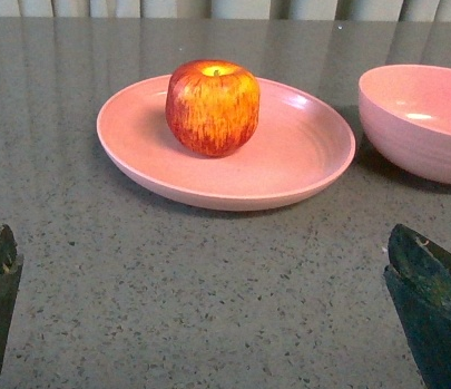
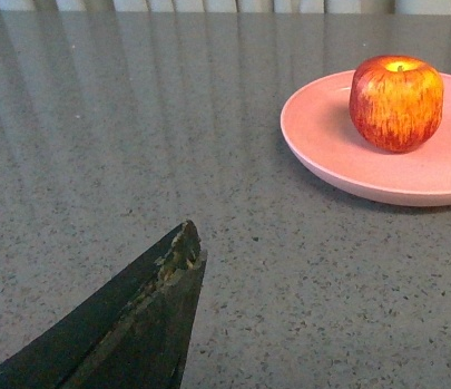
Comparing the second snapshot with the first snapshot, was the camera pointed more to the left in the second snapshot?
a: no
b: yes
b: yes
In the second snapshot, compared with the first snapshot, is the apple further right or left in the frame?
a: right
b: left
a: right
